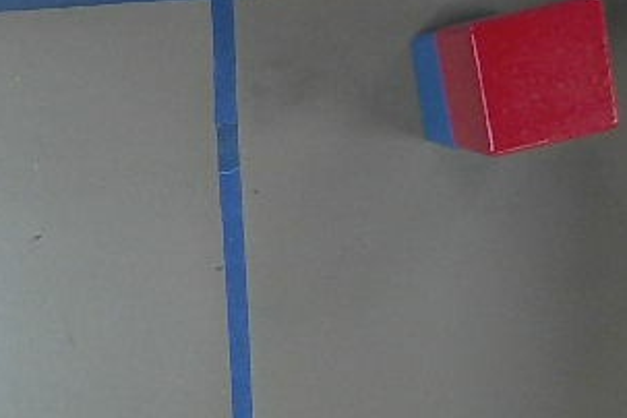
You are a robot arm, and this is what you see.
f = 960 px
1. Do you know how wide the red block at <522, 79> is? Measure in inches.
2
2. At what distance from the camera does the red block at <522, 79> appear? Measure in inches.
14
